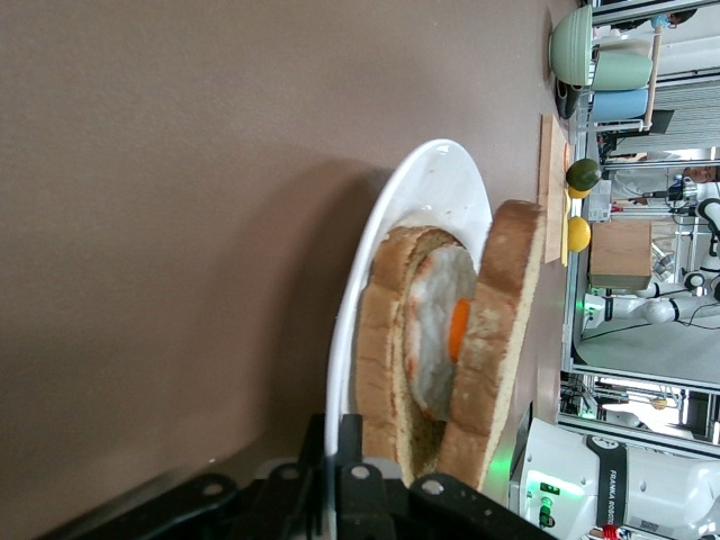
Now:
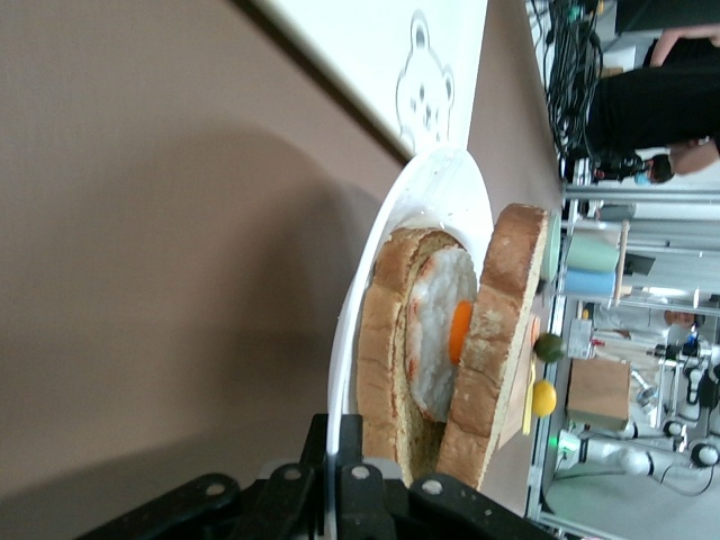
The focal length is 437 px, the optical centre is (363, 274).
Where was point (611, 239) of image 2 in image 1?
[642, 52]
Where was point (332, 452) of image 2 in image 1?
moved
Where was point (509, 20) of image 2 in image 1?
out of view
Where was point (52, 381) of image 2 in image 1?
out of view
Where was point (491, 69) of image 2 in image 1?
out of view
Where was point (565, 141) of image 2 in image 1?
out of view
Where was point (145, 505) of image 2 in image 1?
on the gripper
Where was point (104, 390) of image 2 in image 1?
out of view
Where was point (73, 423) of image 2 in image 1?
out of view
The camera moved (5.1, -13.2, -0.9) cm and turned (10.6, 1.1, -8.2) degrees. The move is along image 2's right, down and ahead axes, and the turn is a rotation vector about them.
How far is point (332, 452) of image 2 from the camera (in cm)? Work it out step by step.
Same point in image 1: it moved, so can't triangulate
Depth by eye ≈ 13.2 cm
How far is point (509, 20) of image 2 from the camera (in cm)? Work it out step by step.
Same point in image 1: out of view, so can't triangulate
Depth by eye ≈ 55.7 cm
